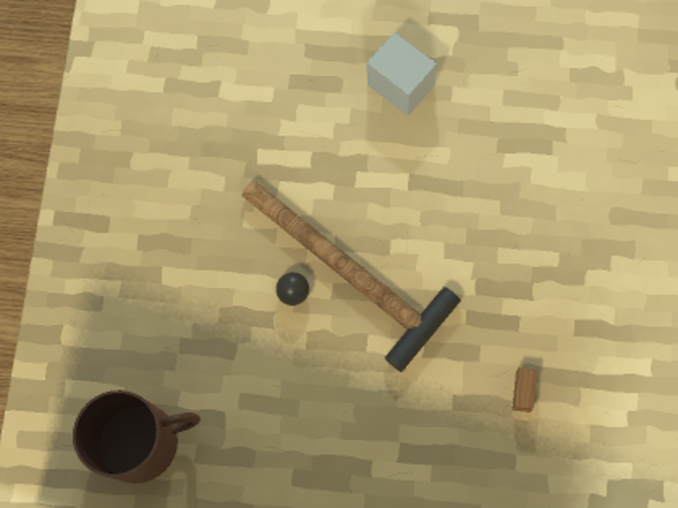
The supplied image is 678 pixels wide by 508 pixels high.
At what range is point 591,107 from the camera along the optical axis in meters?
1.407

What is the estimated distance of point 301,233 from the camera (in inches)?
53.31

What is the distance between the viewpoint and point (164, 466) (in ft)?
4.247

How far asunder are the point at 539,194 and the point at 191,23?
0.492 meters

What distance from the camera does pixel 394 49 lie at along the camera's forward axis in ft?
4.475

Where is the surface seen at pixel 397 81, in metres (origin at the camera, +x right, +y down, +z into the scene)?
(0.070, -0.206, 1.353)

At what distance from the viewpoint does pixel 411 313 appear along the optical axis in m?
1.324

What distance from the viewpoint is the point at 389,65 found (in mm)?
1359

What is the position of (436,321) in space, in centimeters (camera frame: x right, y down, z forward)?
(11.4, 7.8, 132.0)

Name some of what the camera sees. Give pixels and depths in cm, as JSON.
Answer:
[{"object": "hammer", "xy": [361, 279], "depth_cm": 133.6}, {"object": "ball", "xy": [292, 288], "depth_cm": 132.2}, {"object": "box", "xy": [402, 73], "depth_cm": 135.6}, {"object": "block", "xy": [525, 390], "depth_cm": 128.7}]

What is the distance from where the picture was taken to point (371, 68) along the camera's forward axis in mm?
1366

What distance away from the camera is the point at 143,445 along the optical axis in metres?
1.318
